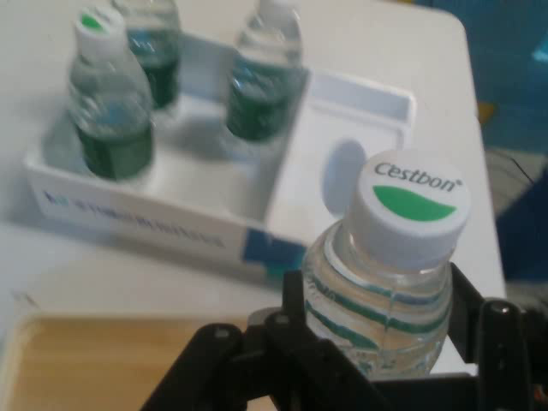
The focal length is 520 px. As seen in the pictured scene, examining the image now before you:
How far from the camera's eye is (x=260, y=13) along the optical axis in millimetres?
404

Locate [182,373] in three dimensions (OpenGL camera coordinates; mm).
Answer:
(-20, -37, -114)

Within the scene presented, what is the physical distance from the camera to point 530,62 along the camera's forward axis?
3.678 feet

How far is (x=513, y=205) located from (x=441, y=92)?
0.631m

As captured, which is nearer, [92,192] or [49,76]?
[92,192]

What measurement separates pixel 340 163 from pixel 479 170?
0.209m

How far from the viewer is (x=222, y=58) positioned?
52.1cm

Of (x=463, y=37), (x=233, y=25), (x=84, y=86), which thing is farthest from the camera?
(x=463, y=37)

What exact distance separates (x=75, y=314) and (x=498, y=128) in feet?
3.935

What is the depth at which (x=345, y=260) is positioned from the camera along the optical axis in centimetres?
16.3

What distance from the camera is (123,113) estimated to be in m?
0.380

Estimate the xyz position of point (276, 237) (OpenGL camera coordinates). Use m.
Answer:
(0.001, -0.026, -0.406)

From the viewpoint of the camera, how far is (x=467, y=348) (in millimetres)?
158

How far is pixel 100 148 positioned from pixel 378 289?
0.309m

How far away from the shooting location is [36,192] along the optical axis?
424mm

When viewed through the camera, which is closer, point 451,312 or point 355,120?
point 451,312

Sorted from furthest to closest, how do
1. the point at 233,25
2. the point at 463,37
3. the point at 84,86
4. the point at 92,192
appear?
the point at 463,37, the point at 233,25, the point at 92,192, the point at 84,86

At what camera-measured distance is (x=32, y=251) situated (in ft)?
1.440

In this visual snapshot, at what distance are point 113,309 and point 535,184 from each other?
0.931 m

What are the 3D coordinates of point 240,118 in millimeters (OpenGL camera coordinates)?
(-32, 80, -477)

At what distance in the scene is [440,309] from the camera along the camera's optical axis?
161 millimetres

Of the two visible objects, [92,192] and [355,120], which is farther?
[355,120]

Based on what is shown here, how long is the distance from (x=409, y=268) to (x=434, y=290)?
0.041 feet
